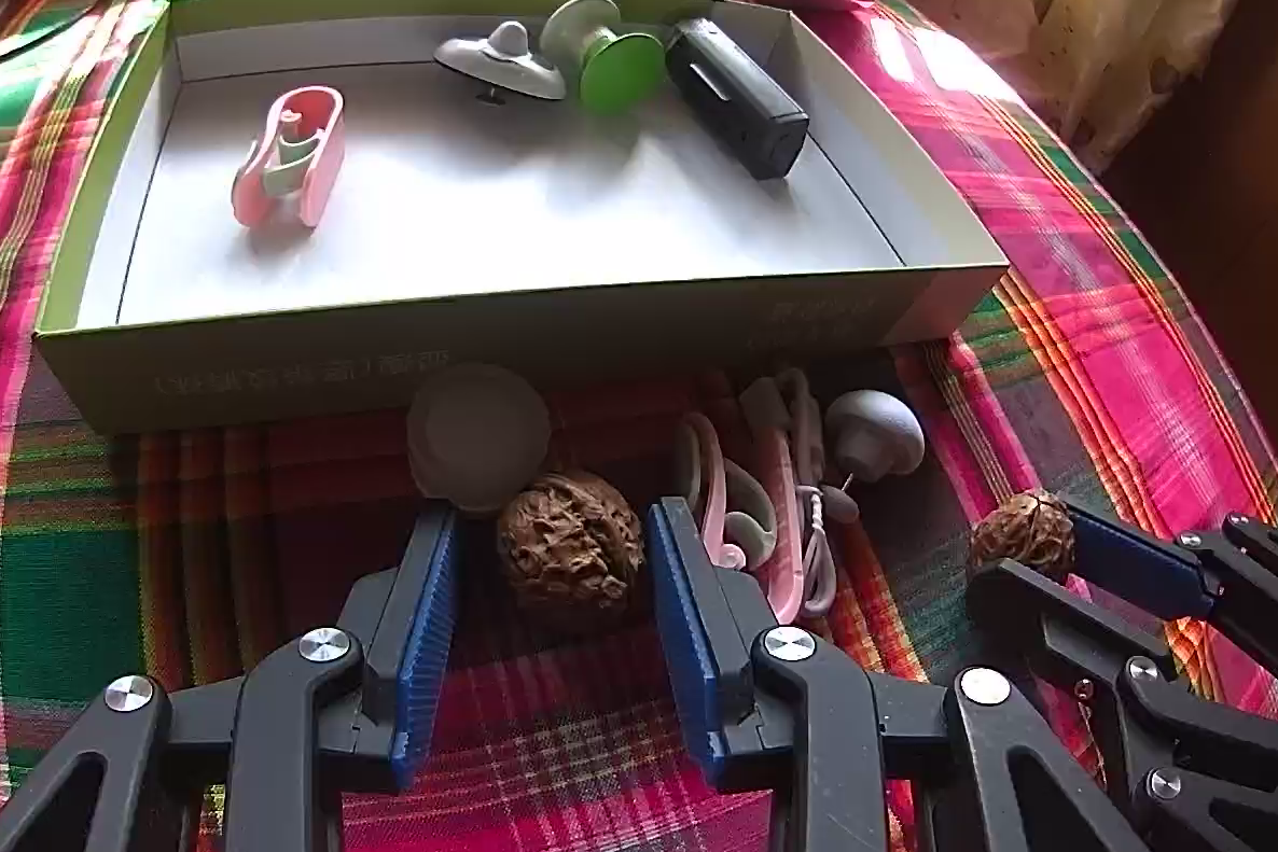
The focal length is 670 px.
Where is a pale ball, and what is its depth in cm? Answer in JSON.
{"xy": [480, 437], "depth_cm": 12.2}
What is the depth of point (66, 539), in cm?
10.9
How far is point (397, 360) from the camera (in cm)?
12.8
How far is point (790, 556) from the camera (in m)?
0.119
